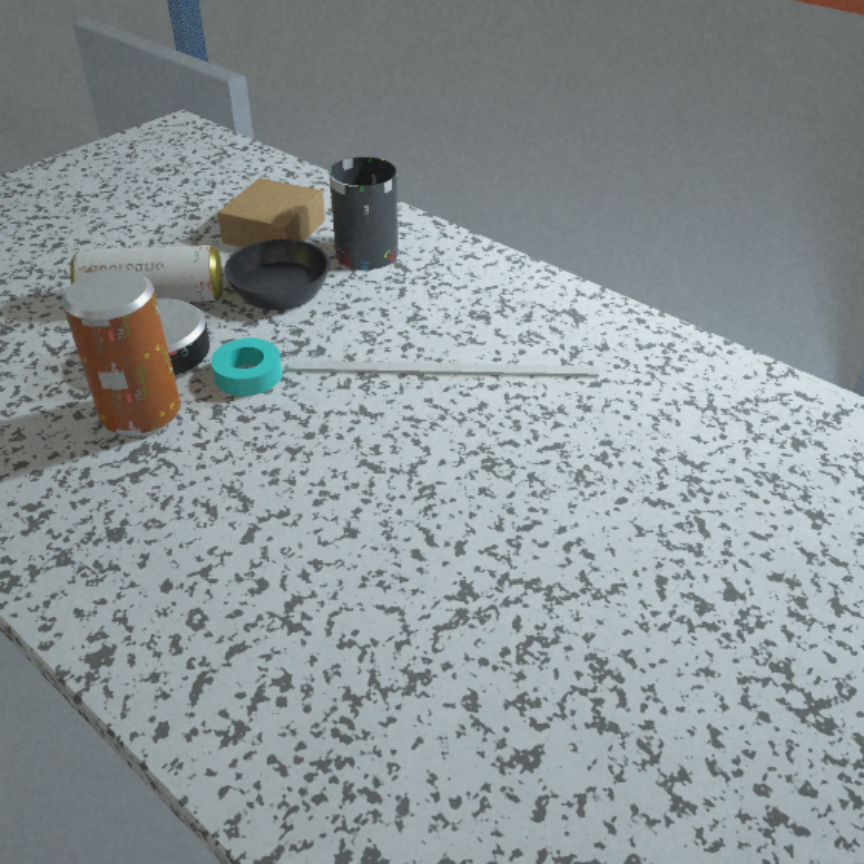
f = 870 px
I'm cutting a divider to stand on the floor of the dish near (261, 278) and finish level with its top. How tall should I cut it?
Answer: 2 cm.
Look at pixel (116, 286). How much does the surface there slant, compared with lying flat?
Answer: 0 deg.
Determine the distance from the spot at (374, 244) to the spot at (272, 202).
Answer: 13 cm.
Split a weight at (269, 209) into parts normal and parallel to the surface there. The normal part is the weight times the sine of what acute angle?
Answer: 90 deg.
